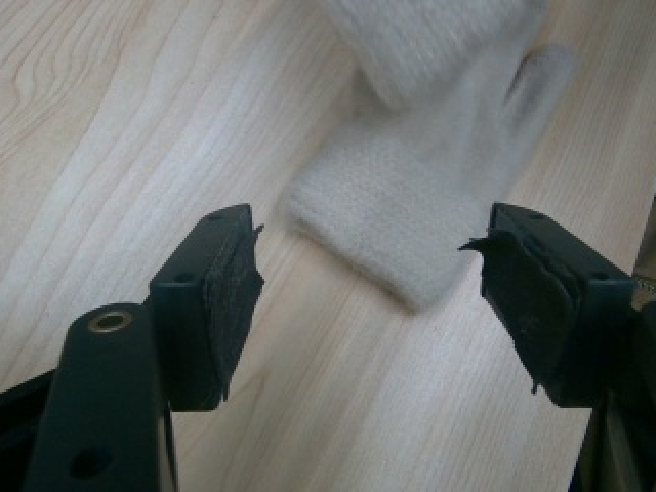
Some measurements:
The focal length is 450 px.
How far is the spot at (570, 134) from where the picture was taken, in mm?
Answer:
226mm.
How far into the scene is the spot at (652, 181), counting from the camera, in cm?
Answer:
22.5cm.
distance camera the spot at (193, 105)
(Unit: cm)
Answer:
20.3cm.
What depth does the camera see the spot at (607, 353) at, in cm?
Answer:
7.4cm.
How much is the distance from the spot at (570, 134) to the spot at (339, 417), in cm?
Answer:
18.2cm.
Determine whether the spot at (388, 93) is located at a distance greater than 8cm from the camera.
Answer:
Yes.
